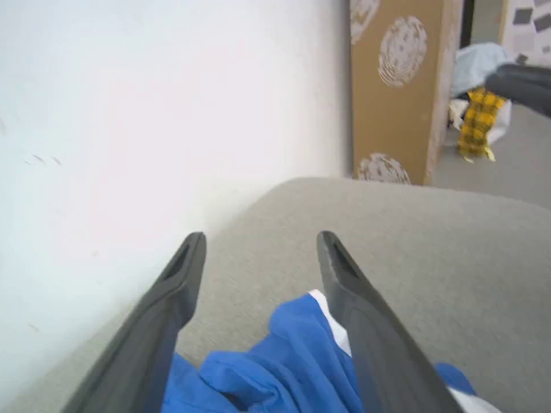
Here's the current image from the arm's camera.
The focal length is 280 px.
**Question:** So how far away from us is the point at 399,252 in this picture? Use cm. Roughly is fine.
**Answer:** 35 centimeters, roughly.

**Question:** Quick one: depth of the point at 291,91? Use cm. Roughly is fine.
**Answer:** It's about 70 centimeters away.

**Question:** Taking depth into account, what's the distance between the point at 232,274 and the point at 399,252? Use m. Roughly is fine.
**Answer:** Somewhere around 0.21 meters.

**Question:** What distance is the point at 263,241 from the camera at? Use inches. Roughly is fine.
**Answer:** The camera is 17 inches from the point at 263,241.

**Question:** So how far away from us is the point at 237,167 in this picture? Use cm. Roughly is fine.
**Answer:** Its depth is about 61 centimeters.

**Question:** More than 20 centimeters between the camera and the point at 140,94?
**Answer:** yes

